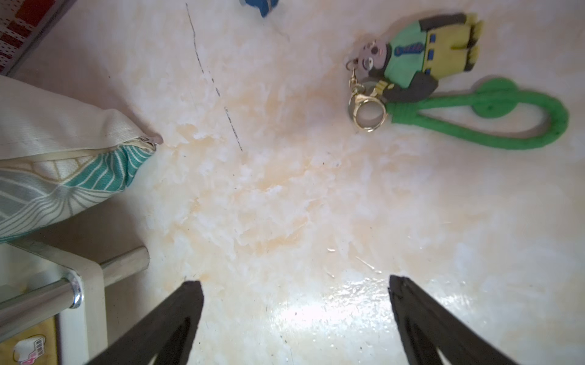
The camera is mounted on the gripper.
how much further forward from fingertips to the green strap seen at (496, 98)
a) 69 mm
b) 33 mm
a
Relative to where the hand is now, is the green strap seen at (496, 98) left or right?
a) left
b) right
b
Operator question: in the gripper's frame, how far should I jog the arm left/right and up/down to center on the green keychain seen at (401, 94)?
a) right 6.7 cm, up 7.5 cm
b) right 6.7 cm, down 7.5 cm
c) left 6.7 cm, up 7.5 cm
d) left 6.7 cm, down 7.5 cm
a
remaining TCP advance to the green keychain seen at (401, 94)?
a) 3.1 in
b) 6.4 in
a
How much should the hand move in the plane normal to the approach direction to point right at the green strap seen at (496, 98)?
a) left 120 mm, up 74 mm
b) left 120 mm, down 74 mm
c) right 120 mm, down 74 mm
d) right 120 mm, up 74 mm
d
